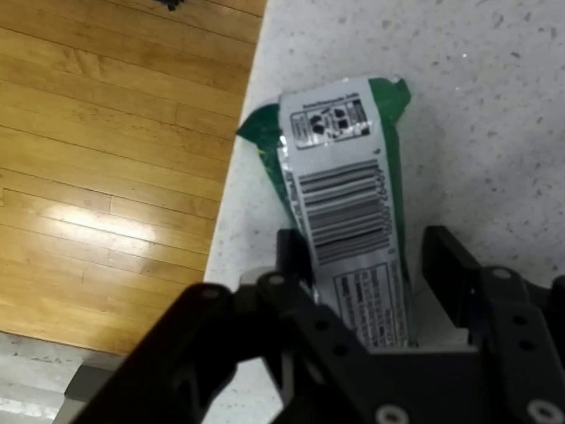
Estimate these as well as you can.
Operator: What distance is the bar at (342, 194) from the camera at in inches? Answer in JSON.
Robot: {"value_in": 5.3}
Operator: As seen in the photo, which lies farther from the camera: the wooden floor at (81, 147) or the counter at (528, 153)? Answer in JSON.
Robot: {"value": "wooden floor"}
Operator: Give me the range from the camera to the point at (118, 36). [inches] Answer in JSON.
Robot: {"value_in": 37.1}
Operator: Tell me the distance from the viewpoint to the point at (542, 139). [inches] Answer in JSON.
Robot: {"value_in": 5.8}
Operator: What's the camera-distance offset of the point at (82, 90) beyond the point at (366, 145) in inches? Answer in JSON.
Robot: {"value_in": 34.5}
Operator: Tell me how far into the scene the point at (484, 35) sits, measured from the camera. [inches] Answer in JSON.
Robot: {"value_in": 5.2}
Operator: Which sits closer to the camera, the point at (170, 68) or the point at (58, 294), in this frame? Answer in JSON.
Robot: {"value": "point at (170, 68)"}
